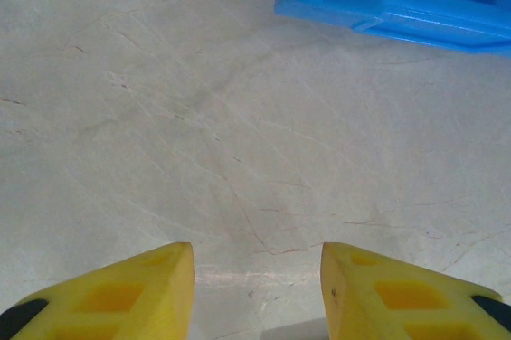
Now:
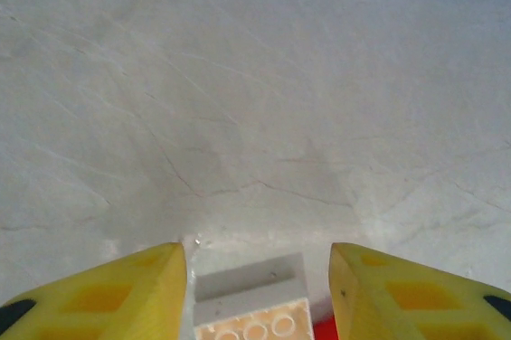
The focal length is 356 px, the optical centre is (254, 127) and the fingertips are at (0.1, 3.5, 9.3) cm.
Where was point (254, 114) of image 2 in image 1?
[328, 180]
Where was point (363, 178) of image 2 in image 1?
[420, 242]
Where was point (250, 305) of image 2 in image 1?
out of view
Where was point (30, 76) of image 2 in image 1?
[132, 138]
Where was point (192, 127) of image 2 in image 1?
[271, 189]
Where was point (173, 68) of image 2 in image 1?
[259, 135]
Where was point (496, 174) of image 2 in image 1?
out of view
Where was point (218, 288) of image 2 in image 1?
out of view
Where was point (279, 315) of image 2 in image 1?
out of view
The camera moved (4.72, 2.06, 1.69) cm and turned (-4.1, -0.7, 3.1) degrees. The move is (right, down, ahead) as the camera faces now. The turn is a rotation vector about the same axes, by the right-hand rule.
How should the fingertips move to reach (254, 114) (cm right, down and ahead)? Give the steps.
Match in image 1: (328, 180)
Lens distortion: small
Corrected for the turn = (328, 180) rotated by (4.1, 0.7, -3.1) degrees = (334, 150)
Parallax in x = 334 - 254 = 80 px
Pixels from centre = 334 - 254 = 80 px
Depth = (focal length * move right - pixels from centre * move ahead) / parallax = (356 * 4.72 - 80 * 1.69) / 80 = (1680.32 - 135.2) / 80 = 1545.12 / 80 = 19.3 cm
Right of the camera = (x - centre x) * depth / focal length = (254 - 254) * 19.3 / 356 = 0.0 cm
Down from the camera = (y - centre y) * depth / focal length = (114 - 127) * 19.3 / 356 = -0.7 cm
Offset = (right, down, depth) - fingertips = (0.0, -0.7, 19.3) - (0.1, 3.5, 9.3) = (-0.1, -4.2, 10.0) cm
Between the fingers? no
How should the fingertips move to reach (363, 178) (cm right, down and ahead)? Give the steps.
Match in image 1: (420, 242)
Lens distortion: small
Corrected for the turn = (420, 242) rotated by (4.1, 0.7, -3.1) degrees = (427, 206)
Parallax in x = 427 - 363 = 64 px
Pixels from centre = 427 - 254 = 173 px
Depth = (focal length * move right - pixels from centre * move ahead) / parallax = (356 * 4.72 - 173 * 1.69) / 64 = (1680.32 - 292.37) / 64 = 1387.95 / 64 = 21.7 cm
Right of the camera = (x - centre x) * depth / focal length = (363 - 254) * 21.7 / 356 = 6.6 cm
Down from the camera = (y - centre y) * depth / focal length = (178 - 127) * 21.7 / 356 = 3.1 cm
Offset = (right, down, depth) - fingertips = (6.6, 3.1, 21.7) - (0.1, 3.5, 9.3) = (6.5, -0.4, 12.4) cm
Between the fingers? no
